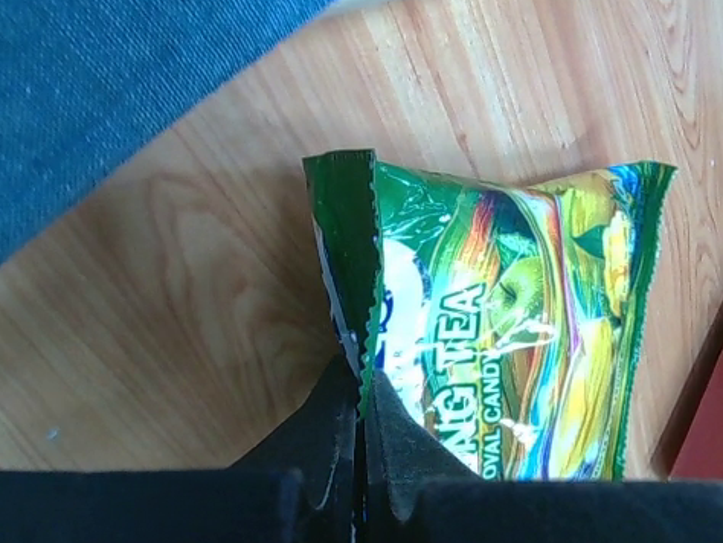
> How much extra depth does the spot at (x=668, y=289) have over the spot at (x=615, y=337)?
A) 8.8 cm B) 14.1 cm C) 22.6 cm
A
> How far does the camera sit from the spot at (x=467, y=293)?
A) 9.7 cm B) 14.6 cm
B
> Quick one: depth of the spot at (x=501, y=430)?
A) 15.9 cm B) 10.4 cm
A
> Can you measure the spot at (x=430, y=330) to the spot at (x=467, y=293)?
1.4 cm
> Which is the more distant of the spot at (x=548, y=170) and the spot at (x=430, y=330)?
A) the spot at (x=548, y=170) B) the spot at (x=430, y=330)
A
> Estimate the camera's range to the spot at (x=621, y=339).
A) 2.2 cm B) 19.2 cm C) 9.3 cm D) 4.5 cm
B
